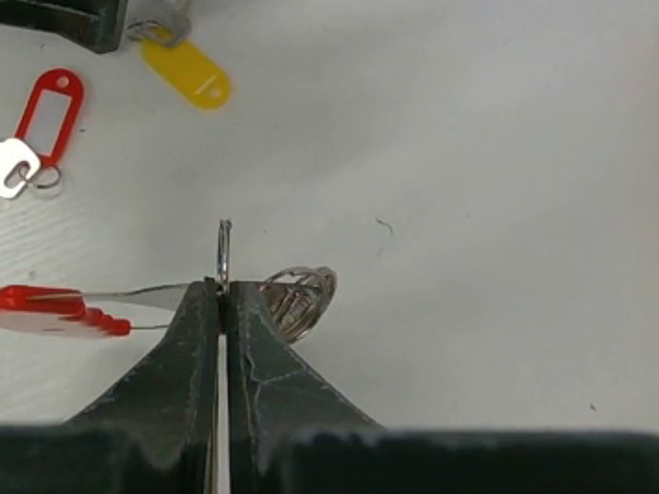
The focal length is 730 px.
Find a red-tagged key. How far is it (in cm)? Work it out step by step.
Location: (56, 100)
Edges: (37, 150), (68, 71)
Size in the image = sqrt((68 - 37)**2 + (150 - 71)**2) = 85 px
True size ~ 4.0 cm
Depth = focal length * true size / size in the image = 730 * 4.0 / 85 = 34.4 cm
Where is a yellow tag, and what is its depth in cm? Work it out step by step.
Location: (195, 76)
Edges: (160, 45), (225, 103)
Size in the image = sqrt((225 - 160)**2 + (103 - 45)**2) = 87 px
True size ~ 4.1 cm
Depth = focal length * true size / size in the image = 730 * 4.1 / 87 = 34.4 cm
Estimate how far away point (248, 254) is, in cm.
32.0
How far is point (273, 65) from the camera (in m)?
0.345
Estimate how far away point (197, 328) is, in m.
0.114
